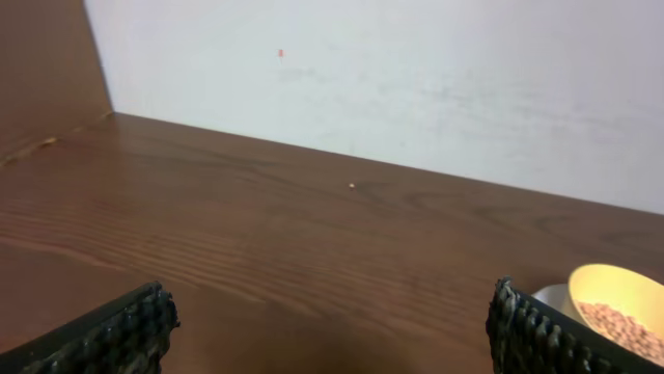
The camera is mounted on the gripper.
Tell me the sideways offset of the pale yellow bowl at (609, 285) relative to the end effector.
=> Probably 28 centimetres right.
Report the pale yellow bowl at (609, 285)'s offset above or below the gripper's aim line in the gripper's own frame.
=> Go 16 centimetres down.
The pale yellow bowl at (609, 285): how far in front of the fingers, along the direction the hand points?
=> 19 centimetres more.
